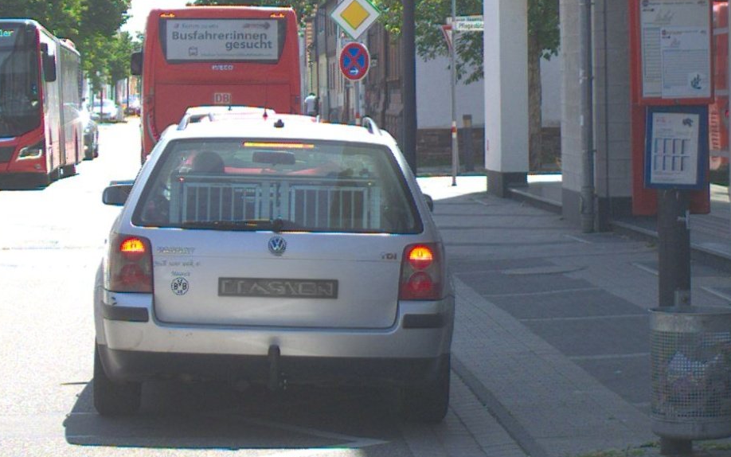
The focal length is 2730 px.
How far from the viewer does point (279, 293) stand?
483 inches

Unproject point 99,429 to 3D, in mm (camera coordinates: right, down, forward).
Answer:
(-1251, 936, 12791)

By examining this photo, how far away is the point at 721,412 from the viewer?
440 inches

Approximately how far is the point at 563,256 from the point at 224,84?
58.3 ft

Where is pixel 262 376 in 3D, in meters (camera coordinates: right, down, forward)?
(-0.46, 0.66, 12.24)

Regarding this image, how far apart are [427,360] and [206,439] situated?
107 cm

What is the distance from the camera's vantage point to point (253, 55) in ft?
141

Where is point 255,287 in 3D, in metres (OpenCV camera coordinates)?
(-0.50, 0.26, 12.27)

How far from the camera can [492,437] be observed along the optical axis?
1282 cm

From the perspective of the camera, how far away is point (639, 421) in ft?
43.1

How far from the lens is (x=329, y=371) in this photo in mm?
12243

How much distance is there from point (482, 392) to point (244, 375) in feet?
8.85

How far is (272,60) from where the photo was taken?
141ft

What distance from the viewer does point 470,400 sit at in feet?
44.3

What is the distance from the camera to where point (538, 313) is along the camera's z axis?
64.1 feet
